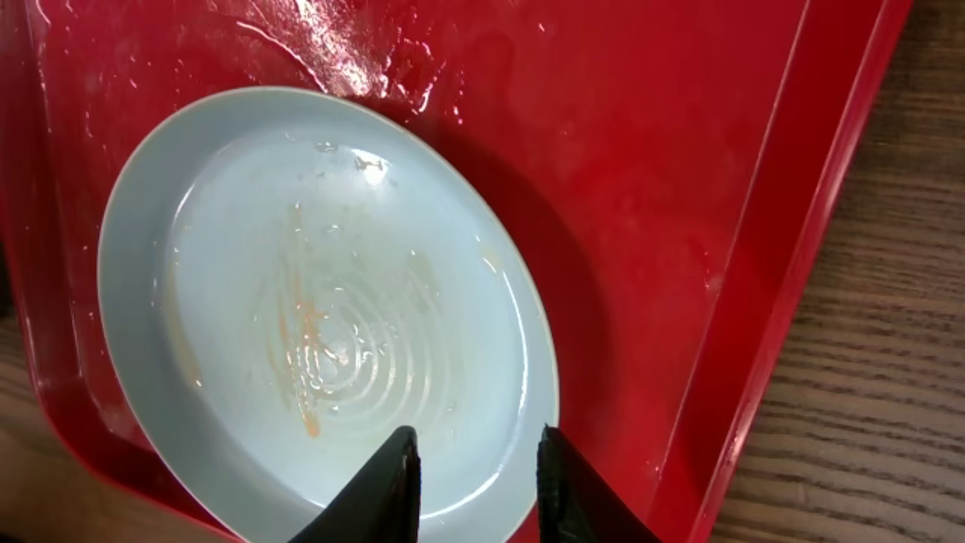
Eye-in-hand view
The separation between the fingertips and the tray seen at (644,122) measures ten centimetres.
